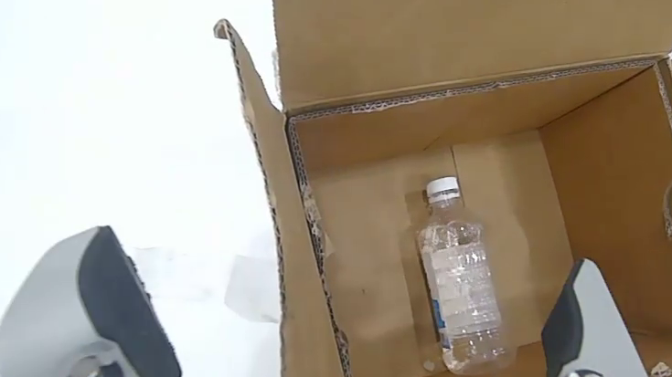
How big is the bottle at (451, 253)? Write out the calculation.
True size ≈ 18.2 cm
Edge pixels: (432, 179), (482, 371)
Size in pixels = √((482 − 432)² + (371 − 179)²) = 198 px
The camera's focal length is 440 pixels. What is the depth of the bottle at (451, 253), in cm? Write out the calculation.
Distance from the camera = focal length × true size ÷ size in pixels = 440 × 18.2 ÷ 198 = 40.4 cm
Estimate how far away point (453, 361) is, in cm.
40.0
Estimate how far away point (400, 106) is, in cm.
28.7
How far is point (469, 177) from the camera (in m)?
0.46
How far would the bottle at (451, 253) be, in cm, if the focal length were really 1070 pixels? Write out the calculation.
Distance from the camera = focal length × true size ÷ size in pixels = 1070 × 18.2 ÷ 198 = 98.4 cm
